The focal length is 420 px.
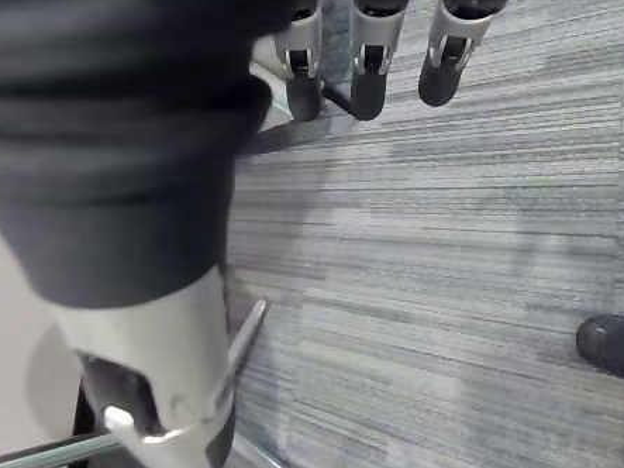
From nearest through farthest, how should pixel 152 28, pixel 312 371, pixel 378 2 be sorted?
pixel 152 28, pixel 378 2, pixel 312 371

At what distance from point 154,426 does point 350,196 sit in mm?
664

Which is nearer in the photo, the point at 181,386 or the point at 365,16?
the point at 181,386

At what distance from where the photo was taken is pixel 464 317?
590 millimetres

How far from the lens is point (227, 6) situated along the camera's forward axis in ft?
0.153

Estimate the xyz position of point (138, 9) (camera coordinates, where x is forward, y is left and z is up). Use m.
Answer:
(0.041, 0.017, 0.022)

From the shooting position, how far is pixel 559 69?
21.80 inches

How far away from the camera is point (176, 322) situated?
0.201 feet

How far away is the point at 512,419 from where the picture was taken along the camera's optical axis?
0.542 m

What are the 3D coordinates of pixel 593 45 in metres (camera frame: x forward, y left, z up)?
(0.534, -0.361, 0.242)

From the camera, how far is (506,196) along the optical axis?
0.576m

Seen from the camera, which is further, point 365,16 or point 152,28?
point 365,16

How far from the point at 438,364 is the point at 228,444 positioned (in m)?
0.570

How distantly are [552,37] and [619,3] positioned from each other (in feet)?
0.259

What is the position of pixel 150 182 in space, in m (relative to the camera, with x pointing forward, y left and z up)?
(0.050, 0.019, 0.006)

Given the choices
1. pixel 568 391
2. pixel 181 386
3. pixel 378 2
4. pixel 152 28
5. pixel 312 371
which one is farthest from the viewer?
pixel 312 371

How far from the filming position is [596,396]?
1.625ft

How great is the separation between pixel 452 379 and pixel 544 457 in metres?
0.129

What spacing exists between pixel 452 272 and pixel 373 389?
0.213 metres

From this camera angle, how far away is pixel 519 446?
1.752ft

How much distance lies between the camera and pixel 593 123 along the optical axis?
0.526m

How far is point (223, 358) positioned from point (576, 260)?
563 millimetres

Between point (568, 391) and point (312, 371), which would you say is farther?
point (312, 371)
